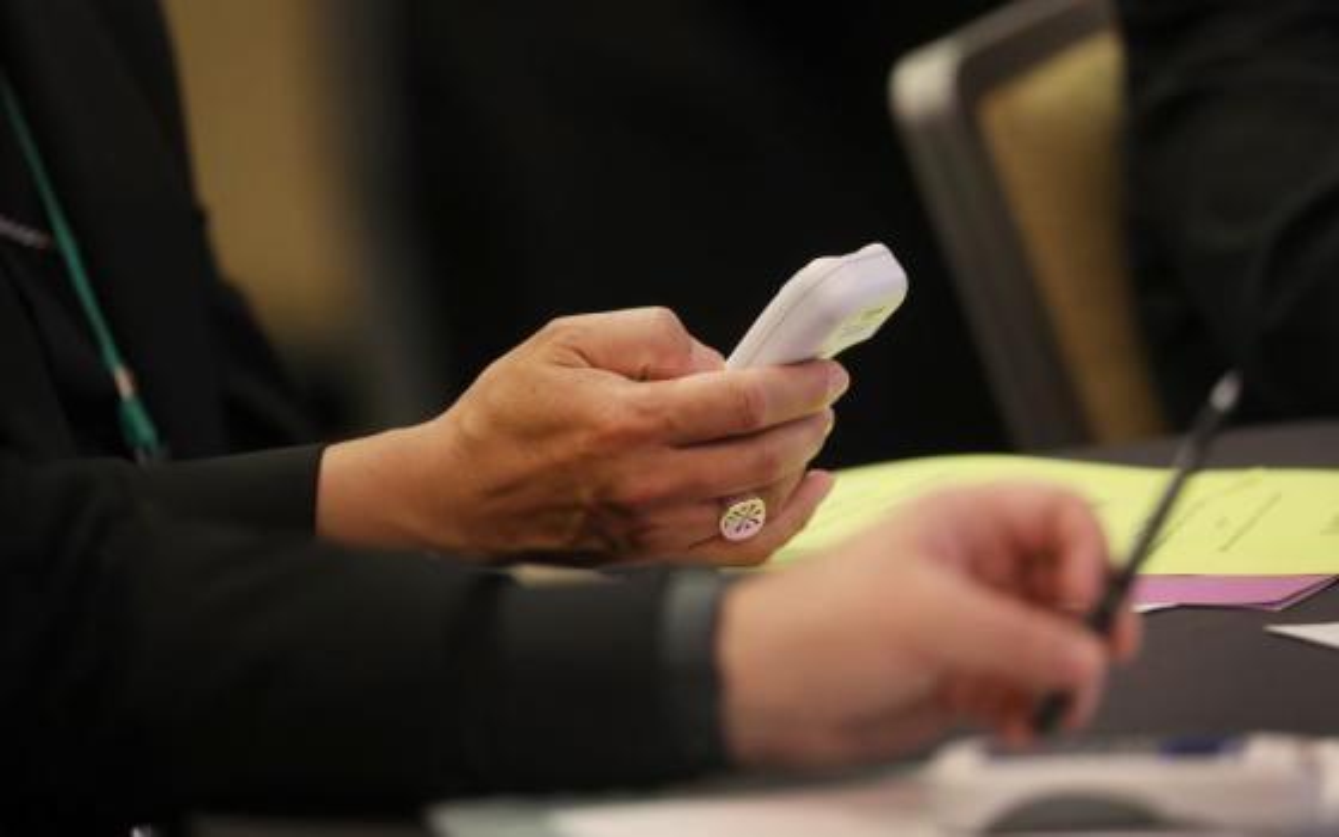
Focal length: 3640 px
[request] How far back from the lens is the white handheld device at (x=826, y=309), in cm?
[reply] 121.0 centimeters
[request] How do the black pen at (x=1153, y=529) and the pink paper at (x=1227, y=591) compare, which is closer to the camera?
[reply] the black pen
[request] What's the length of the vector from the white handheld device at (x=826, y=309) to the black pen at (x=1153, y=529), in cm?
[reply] 20.3 centimeters
